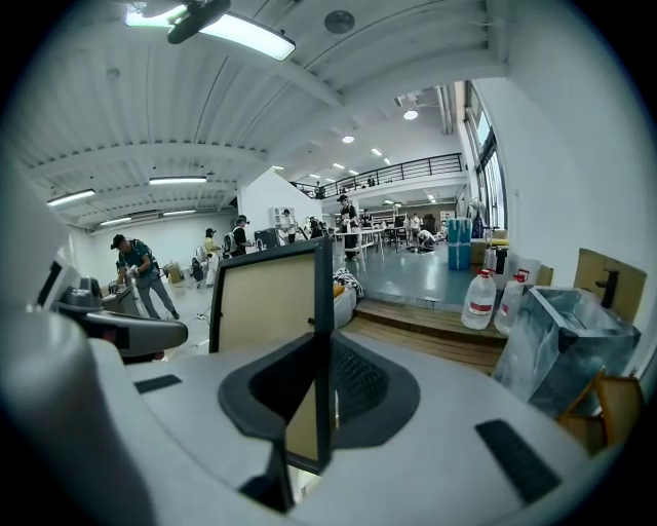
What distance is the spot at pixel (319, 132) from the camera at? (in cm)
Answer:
~184.8 cm
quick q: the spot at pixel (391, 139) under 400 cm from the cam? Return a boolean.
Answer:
false
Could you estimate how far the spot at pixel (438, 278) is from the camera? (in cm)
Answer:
~200.4 cm
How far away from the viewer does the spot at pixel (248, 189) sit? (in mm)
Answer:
~4150 mm
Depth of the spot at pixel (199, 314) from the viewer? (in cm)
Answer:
~214.7 cm
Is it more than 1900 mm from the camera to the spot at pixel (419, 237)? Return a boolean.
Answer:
true
